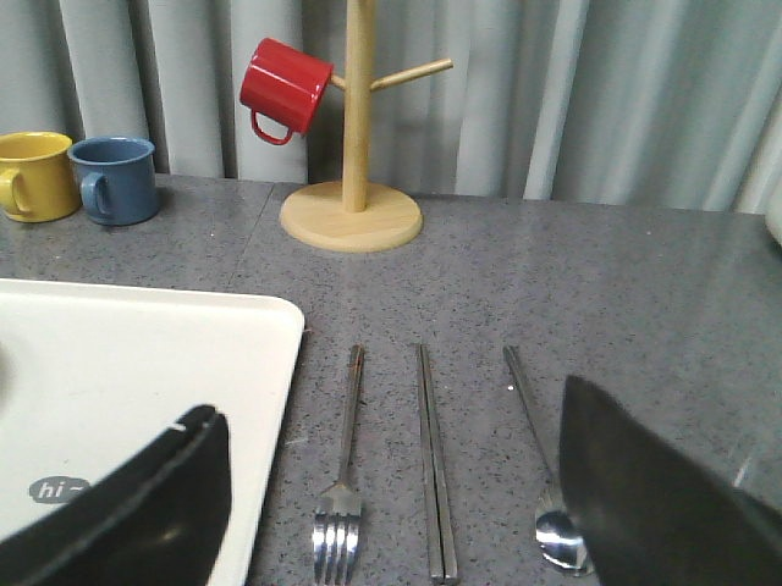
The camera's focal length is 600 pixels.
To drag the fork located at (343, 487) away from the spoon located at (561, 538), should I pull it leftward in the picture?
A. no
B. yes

B. yes

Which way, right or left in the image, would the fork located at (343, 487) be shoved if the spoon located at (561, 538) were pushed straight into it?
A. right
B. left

B. left

